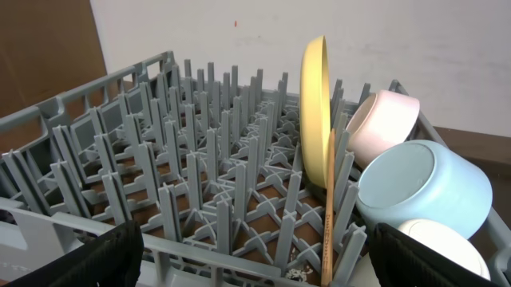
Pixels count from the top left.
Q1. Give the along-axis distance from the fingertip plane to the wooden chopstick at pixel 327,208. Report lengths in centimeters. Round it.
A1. 14 centimeters

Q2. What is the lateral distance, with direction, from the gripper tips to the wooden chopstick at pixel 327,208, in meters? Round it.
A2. right 0.07 meters

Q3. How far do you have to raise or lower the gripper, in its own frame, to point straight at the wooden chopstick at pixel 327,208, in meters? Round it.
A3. down 0.11 meters

